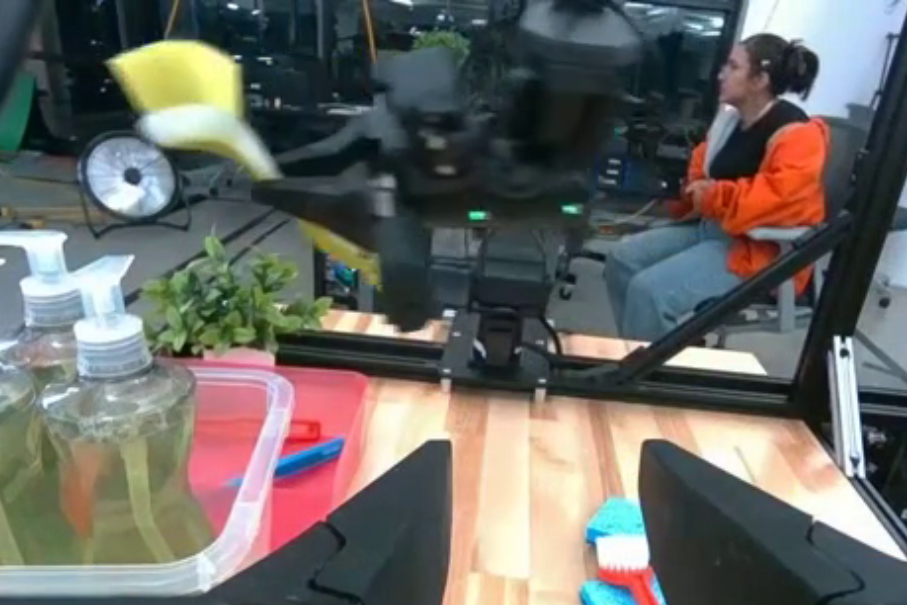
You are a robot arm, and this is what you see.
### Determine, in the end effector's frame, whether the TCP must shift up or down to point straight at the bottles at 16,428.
down

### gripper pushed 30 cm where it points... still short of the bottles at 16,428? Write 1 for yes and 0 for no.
0

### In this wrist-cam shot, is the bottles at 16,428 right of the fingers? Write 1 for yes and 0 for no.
0

